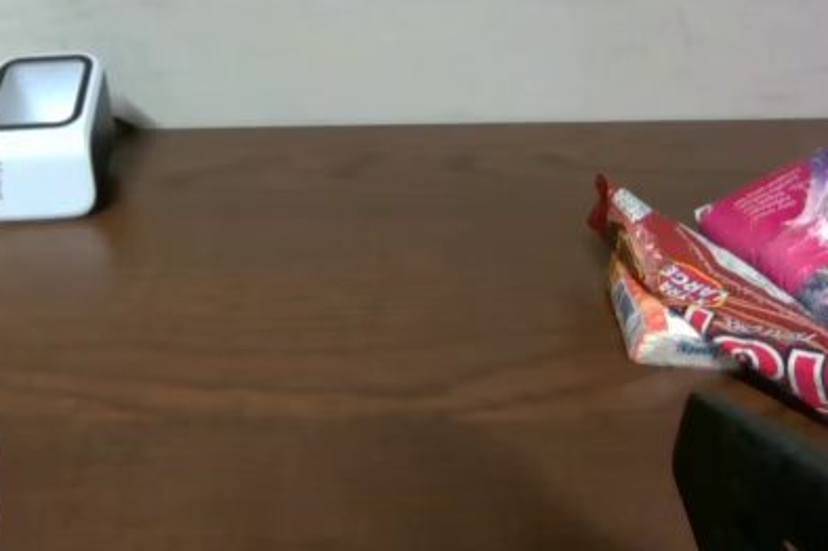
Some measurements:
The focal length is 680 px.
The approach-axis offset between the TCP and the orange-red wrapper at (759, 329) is 19 cm.
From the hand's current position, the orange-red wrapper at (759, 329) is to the right.
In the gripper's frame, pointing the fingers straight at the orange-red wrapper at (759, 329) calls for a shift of 20 cm right and 11 cm down.
